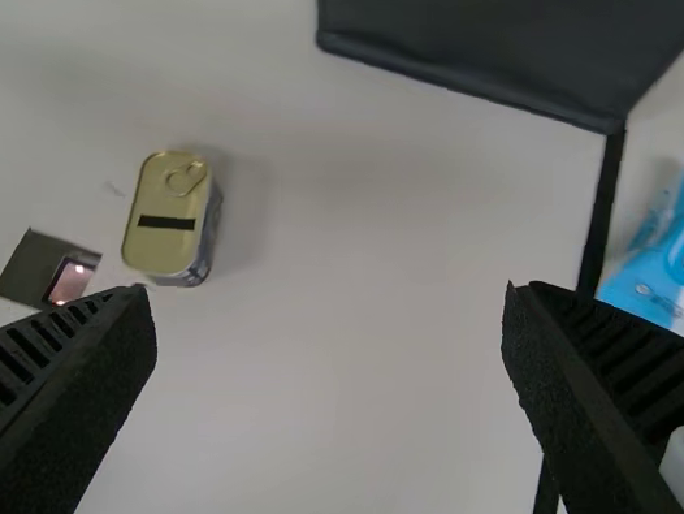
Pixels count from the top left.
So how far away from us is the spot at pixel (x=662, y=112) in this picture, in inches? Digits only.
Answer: 18.7
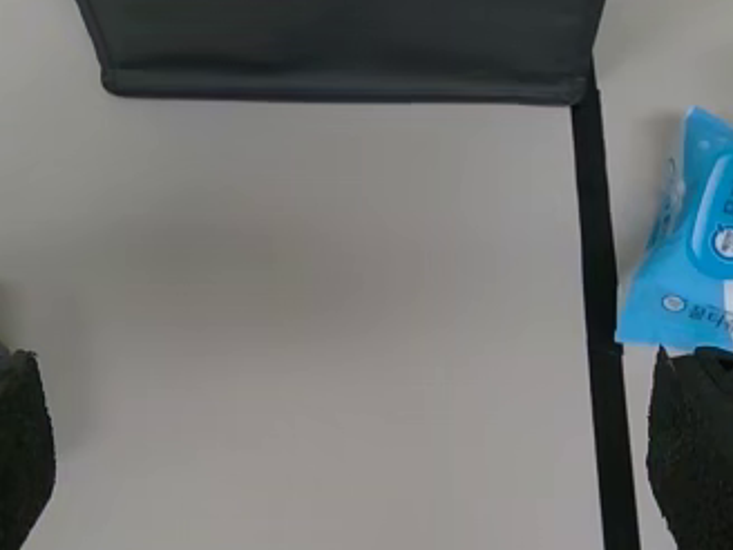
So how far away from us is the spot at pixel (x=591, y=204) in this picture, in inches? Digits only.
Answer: 20.2
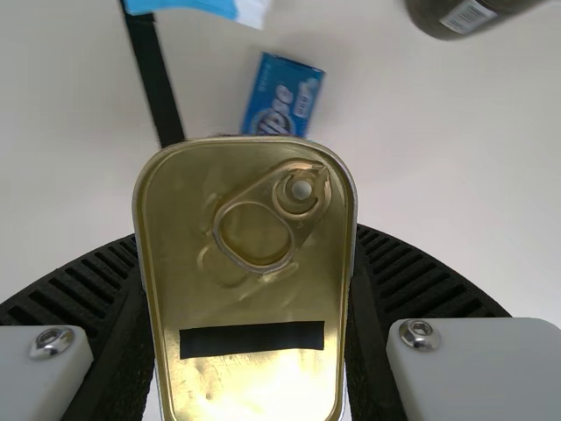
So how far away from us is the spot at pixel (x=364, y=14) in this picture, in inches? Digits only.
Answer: 8.5
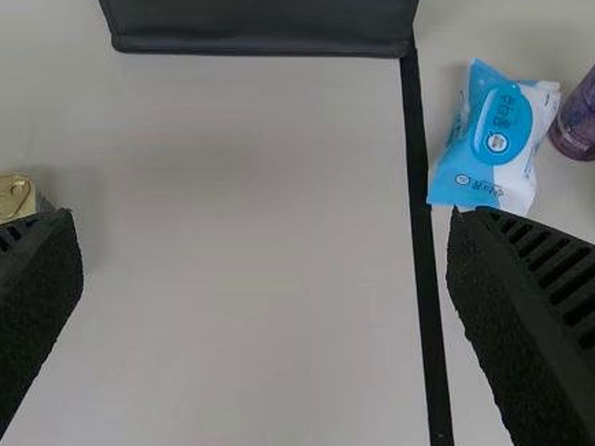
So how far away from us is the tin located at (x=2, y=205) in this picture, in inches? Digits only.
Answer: 16.7
